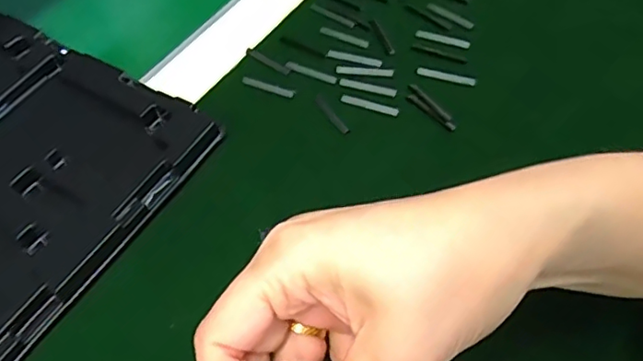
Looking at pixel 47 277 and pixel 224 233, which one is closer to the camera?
pixel 47 277

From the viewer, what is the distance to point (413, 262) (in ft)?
0.562

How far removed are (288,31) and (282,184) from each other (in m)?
0.122

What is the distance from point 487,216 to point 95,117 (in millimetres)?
253

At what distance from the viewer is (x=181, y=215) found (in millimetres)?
302

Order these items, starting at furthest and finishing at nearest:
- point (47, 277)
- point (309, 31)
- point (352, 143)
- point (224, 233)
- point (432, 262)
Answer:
1. point (309, 31)
2. point (352, 143)
3. point (224, 233)
4. point (47, 277)
5. point (432, 262)

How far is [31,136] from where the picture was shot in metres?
0.336

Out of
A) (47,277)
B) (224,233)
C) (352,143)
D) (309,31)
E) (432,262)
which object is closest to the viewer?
(432,262)

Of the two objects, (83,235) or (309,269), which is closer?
(309,269)

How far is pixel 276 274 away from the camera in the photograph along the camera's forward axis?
177 mm

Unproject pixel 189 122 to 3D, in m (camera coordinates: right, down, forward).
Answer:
(-0.076, -0.034, 0.325)

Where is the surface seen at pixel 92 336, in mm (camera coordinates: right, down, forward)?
(-109, 74, 263)

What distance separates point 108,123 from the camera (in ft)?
1.098

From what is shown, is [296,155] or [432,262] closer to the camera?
[432,262]

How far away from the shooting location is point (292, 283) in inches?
7.00

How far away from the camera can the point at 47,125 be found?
13.38 inches

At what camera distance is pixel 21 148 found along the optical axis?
0.331 m

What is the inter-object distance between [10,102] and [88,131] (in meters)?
0.066

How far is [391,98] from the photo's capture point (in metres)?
0.351

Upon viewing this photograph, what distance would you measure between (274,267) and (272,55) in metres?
0.225

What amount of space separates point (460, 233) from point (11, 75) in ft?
1.058

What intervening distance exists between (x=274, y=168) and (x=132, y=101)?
0.321 feet

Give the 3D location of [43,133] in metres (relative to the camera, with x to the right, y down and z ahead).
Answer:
(-0.169, -0.029, 0.336)
